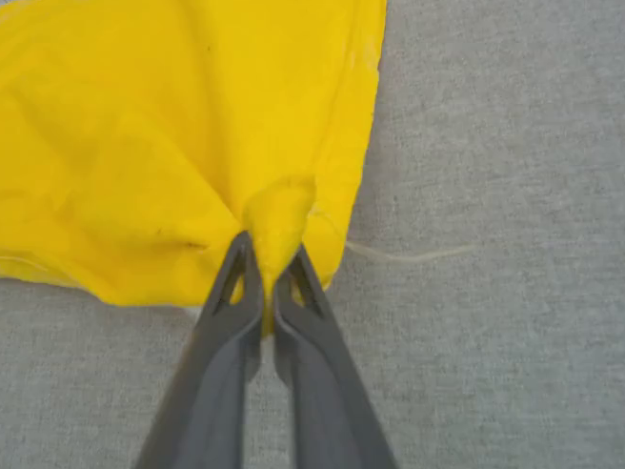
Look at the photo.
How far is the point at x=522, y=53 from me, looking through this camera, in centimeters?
21.2 cm.
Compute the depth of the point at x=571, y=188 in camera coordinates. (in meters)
0.181 m.
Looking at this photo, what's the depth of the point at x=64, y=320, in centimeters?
21.0 cm.
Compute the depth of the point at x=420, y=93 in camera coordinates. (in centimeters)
21.4 cm.
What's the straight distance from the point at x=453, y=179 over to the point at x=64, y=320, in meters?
0.181 m.
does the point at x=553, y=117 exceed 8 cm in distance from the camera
Yes.
